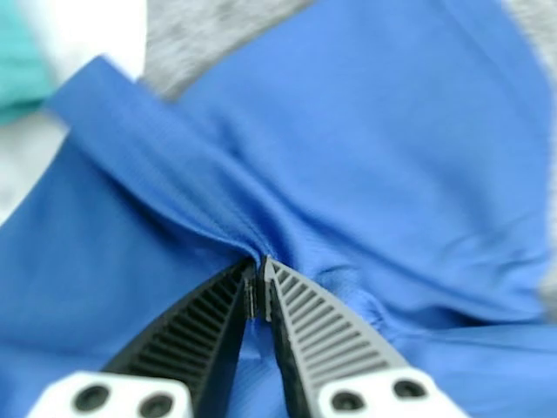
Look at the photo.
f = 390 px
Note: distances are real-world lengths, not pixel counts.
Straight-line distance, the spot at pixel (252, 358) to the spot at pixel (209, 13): 4.3 inches.
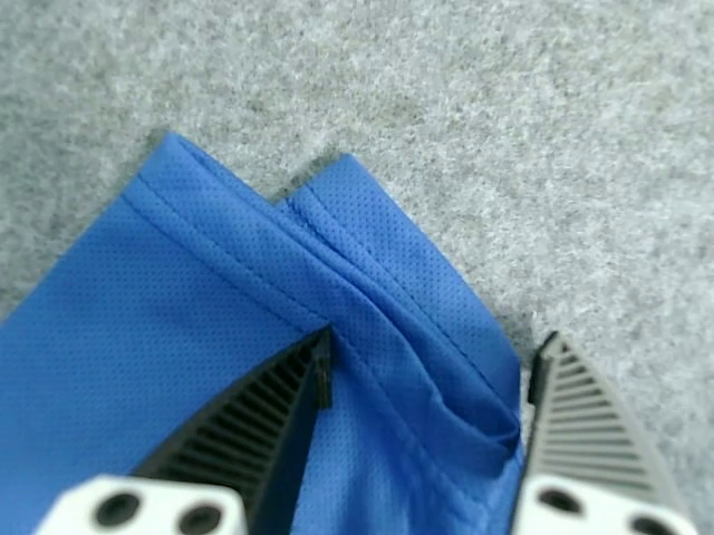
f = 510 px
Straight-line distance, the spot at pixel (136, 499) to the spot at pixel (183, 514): 0.3 inches.
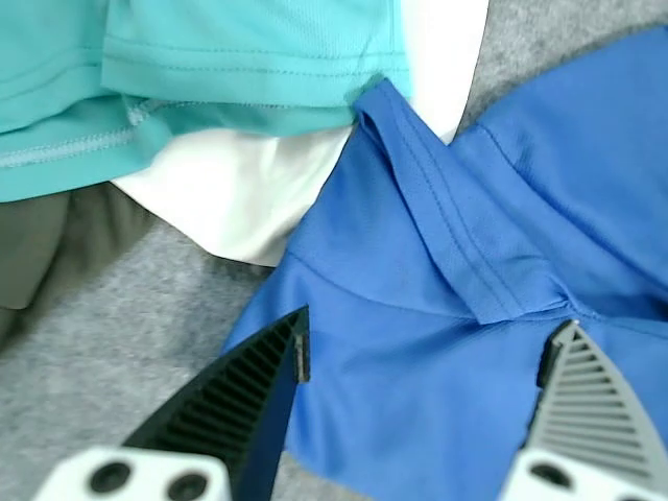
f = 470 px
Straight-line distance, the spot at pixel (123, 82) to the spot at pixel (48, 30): 1.4 inches.
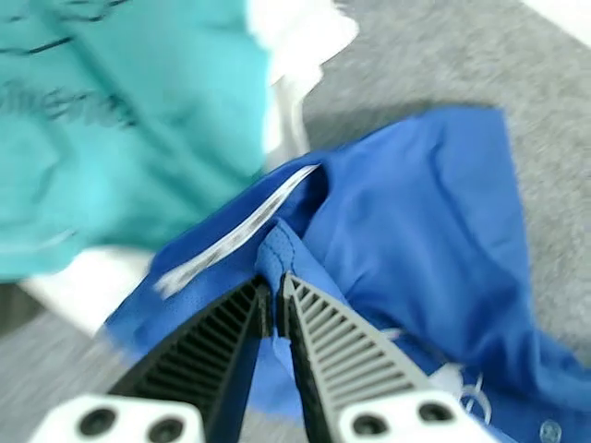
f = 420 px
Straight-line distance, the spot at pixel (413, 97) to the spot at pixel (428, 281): 4.3 inches.
